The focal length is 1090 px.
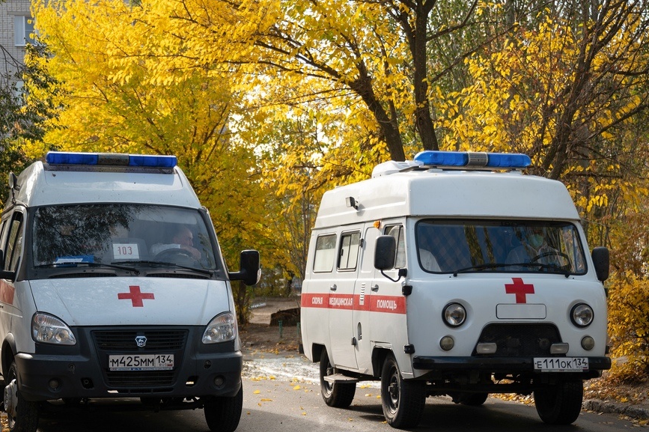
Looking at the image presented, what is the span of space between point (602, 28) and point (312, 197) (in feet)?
29.7

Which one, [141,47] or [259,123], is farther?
[259,123]

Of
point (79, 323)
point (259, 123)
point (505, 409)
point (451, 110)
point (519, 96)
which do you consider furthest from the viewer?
point (259, 123)

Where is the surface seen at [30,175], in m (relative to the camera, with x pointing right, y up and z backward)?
(-3.08, 0.42, -11.32)

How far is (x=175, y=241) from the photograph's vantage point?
10623 mm

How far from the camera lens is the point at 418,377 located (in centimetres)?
1031

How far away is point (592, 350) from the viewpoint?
34.6 feet

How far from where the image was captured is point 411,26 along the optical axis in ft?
57.3

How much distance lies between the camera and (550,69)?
15973 millimetres

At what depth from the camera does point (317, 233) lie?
1438cm

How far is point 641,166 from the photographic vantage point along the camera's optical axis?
2043 centimetres

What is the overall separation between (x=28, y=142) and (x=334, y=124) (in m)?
9.10

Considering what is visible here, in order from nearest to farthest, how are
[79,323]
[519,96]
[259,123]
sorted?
[79,323], [519,96], [259,123]

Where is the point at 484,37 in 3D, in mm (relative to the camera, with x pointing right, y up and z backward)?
(3857, 4310, -26282)

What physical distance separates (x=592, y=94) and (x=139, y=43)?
751 centimetres

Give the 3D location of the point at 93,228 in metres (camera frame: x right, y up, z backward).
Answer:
(-2.22, -0.12, -10.45)

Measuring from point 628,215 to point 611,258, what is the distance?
1.82 meters

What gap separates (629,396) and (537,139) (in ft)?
14.2

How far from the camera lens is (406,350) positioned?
10335mm

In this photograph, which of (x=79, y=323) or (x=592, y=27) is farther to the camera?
(x=592, y=27)

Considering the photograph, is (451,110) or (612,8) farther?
(451,110)

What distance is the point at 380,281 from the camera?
11313 millimetres

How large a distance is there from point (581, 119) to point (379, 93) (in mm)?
3531
